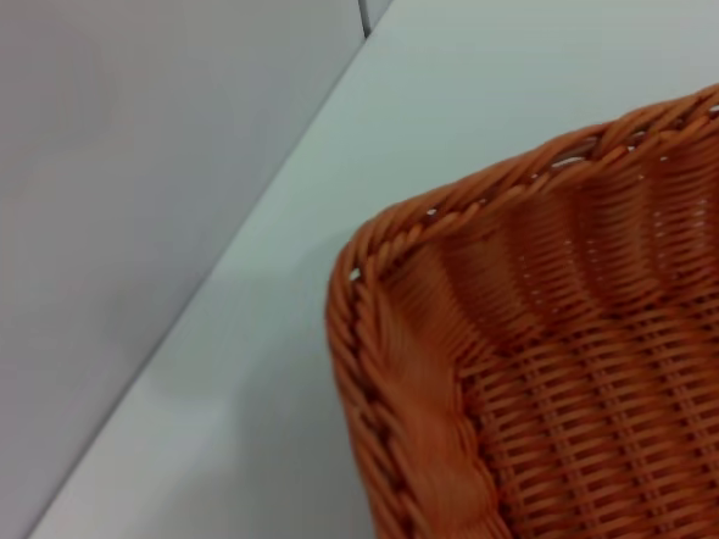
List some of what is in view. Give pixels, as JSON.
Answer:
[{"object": "wall", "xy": [126, 153]}]

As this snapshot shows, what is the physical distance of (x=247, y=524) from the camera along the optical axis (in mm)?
302

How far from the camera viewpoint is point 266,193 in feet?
1.16

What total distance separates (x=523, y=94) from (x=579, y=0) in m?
0.06

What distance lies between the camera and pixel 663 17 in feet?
1.23

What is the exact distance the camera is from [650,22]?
1.228 ft

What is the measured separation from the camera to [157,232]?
291 mm

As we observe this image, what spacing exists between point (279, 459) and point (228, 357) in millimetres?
52

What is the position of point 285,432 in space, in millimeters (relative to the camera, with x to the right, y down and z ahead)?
(-32, 71, 324)

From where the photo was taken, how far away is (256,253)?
1.160ft

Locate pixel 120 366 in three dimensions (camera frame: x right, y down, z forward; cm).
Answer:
(-10.0, 4.1, 31.2)

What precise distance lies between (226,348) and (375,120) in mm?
135

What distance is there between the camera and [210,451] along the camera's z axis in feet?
1.06

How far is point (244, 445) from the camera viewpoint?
323mm

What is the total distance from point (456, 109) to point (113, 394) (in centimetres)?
20.9
